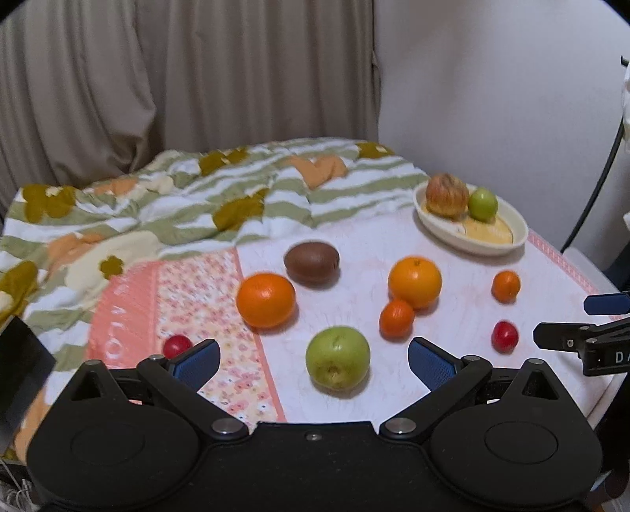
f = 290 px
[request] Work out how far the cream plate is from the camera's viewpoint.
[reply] 14.0 inches
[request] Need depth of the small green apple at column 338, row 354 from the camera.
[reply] 8.5 inches
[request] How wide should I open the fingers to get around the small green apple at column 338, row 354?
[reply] 2.0 inches
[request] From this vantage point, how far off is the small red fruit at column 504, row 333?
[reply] 9.8 inches
